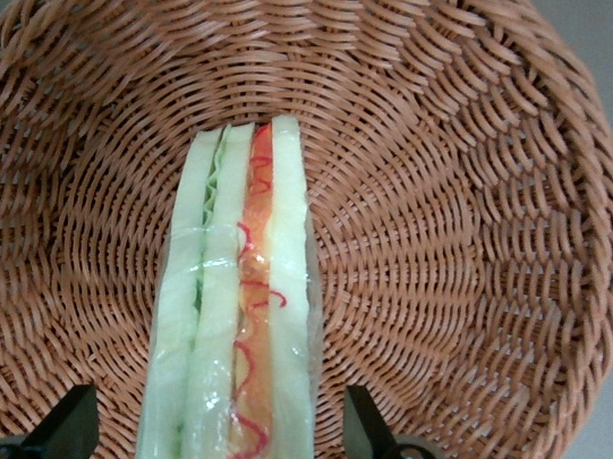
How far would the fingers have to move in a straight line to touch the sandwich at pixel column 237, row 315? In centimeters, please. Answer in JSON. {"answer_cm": 4}
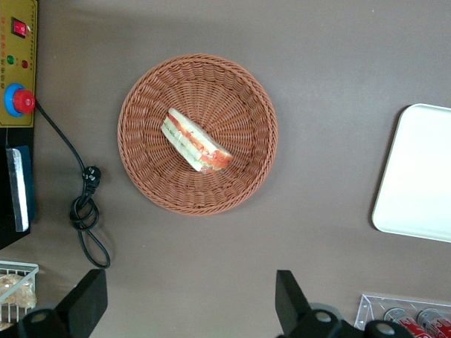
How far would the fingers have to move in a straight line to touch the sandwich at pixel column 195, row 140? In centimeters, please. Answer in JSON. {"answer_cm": 34}
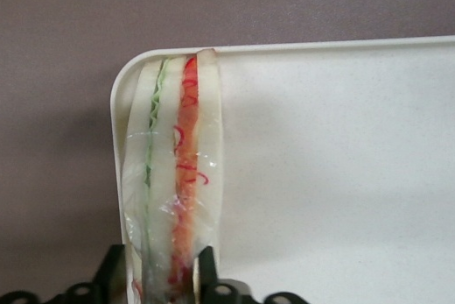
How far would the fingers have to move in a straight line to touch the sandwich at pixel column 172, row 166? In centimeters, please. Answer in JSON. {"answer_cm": 5}
